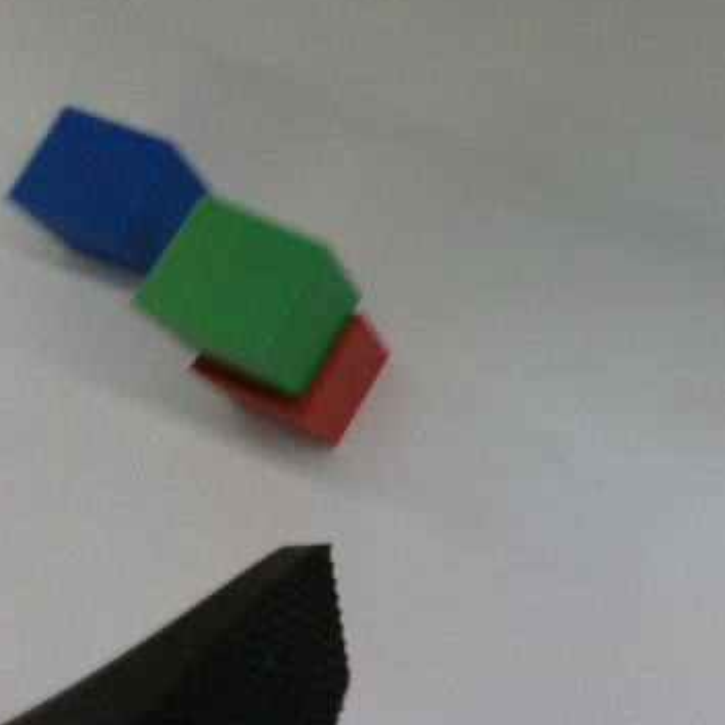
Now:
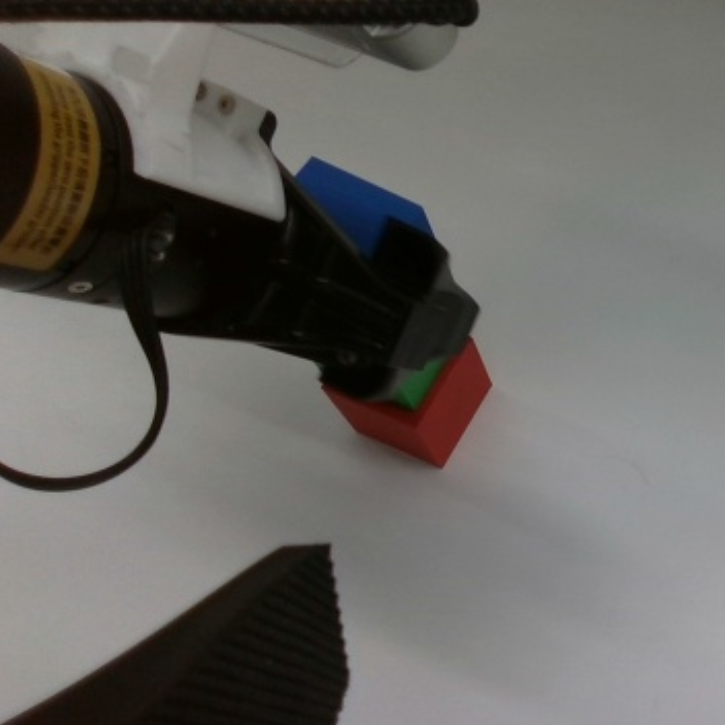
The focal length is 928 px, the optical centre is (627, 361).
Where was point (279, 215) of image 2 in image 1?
moved
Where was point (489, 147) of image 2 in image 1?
[383, 70]
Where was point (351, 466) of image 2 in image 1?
[232, 446]
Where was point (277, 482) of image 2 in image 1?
[148, 465]
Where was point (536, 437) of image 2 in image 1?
[439, 415]
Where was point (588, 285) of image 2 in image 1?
[496, 241]
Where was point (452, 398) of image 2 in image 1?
[343, 379]
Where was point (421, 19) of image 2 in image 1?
moved
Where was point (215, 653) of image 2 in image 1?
on the gripper
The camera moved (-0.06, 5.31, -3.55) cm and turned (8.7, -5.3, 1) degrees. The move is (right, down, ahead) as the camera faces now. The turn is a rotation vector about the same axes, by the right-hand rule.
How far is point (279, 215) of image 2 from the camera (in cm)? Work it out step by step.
Match in image 1: it moved, so can't triangulate
Estimated depth ≈ 26.8 cm
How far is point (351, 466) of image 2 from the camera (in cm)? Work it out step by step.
Match in image 1: (232, 446)
Lens distortion: small
Without the rotation = (232, 446) rotated by (-8.7, 5.3, -1) degrees = (324, 592)
Shift in y = 592 - 466 = 126 px
Pixels from centre = 592 - 361 = 231 px
Depth = (focal length * move down - pixels from centre * move ahead) / shift = (928 * 5.31 - 231 * (-3.55)) / 126 = (4927.68 - (-820.05)) / 126 = 5747.73 / 126 = 45.6 cm
